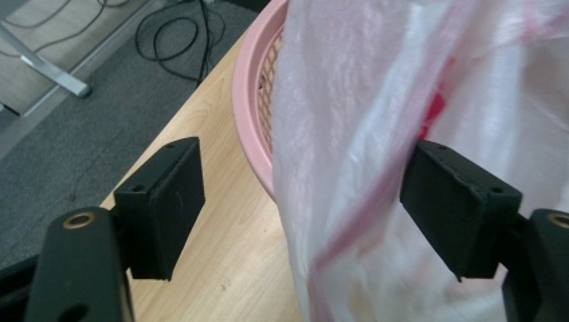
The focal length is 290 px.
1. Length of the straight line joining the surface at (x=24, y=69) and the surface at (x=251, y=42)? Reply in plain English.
approx 191.6 cm
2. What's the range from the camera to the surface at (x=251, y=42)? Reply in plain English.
It's 21.2 cm away.
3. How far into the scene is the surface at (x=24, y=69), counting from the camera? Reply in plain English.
Approximately 152.1 cm.
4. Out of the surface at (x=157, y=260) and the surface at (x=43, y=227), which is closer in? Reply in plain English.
The surface at (x=157, y=260) sits closer.
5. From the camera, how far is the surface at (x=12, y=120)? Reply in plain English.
Somewhere near 135.3 cm.
